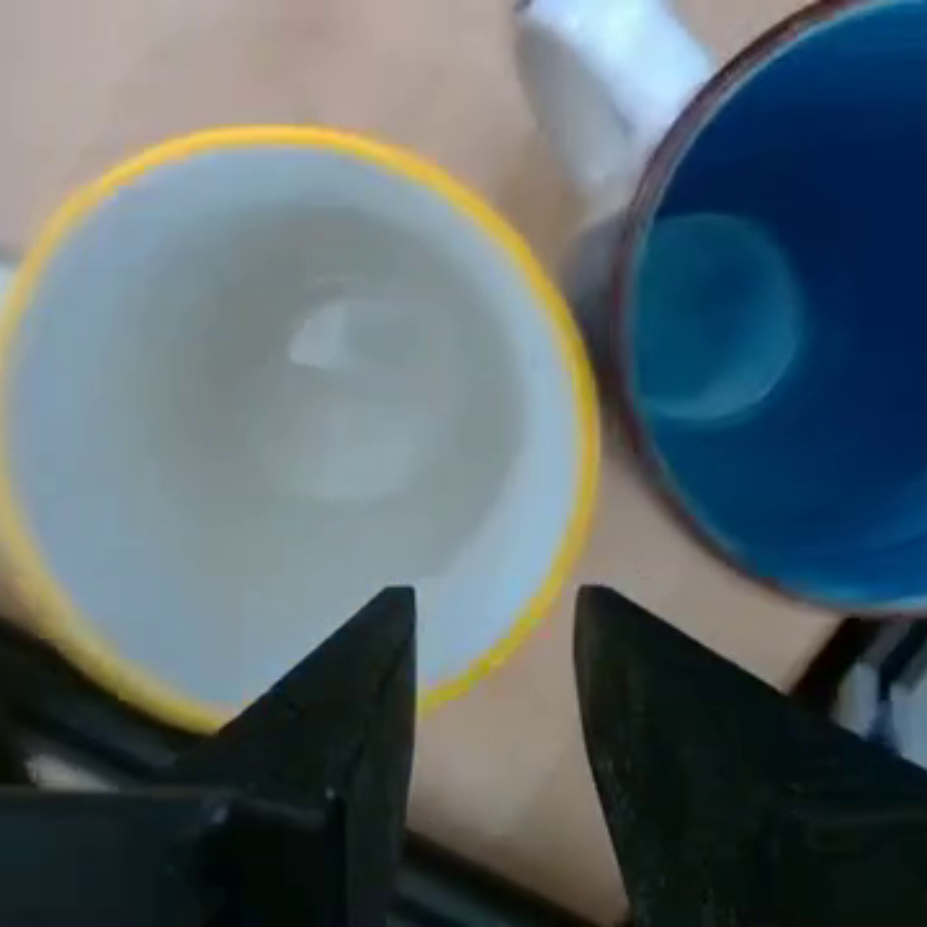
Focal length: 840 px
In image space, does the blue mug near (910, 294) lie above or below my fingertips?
above

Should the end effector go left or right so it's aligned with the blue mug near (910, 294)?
right

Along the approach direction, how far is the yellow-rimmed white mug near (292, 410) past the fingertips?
10.2 centimeters

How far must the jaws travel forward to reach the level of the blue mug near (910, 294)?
7.4 centimeters

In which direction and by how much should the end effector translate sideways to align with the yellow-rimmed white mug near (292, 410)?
left: 4.0 centimeters

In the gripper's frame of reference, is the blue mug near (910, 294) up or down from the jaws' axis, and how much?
up: 3.2 centimeters

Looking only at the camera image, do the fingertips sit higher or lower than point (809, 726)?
higher

